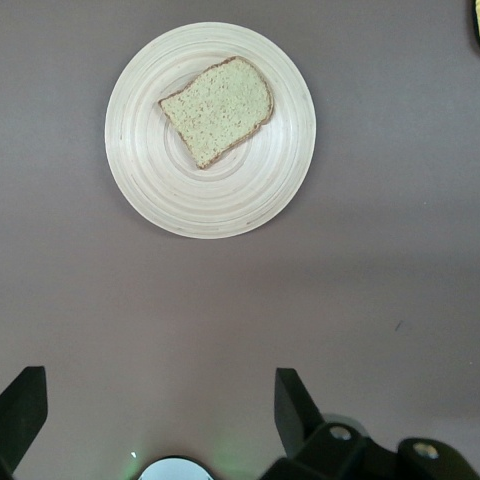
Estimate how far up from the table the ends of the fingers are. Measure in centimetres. 46.9cm
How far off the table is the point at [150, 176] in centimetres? 2.1cm
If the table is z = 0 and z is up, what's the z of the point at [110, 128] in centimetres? 3.1cm
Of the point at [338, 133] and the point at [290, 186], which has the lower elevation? the point at [338, 133]
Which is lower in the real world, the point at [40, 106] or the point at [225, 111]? the point at [40, 106]
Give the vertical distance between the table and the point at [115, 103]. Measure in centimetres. 3.2cm
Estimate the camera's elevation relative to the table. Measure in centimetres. 61.7cm
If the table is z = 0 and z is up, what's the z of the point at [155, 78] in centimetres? 2.6cm
